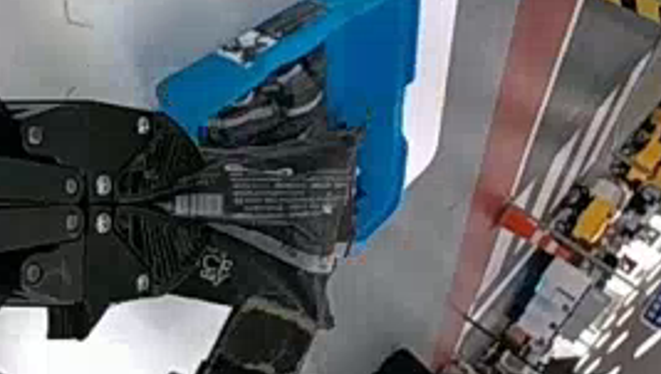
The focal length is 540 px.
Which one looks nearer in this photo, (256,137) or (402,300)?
(256,137)

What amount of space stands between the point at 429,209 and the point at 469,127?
2.008ft

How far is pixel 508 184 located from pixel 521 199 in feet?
2.989

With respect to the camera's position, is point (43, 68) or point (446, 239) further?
point (446, 239)

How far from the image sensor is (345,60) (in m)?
0.522

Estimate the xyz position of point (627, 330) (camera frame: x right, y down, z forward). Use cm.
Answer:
(435.9, 211.0, 742.7)

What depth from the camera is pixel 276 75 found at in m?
0.416

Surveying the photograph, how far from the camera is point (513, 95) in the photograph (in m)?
3.362

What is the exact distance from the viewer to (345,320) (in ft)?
11.319

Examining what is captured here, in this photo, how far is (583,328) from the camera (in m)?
7.616

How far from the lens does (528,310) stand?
25.211ft

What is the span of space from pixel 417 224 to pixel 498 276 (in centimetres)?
343.6

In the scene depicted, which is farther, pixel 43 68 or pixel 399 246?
pixel 399 246

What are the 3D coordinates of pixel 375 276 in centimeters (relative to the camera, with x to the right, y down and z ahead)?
(29.0, 57.1, 340.4)

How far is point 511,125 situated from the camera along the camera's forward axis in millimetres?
3674

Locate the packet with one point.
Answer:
(285, 196)

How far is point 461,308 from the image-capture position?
595.2 centimetres

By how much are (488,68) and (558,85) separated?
4.560ft
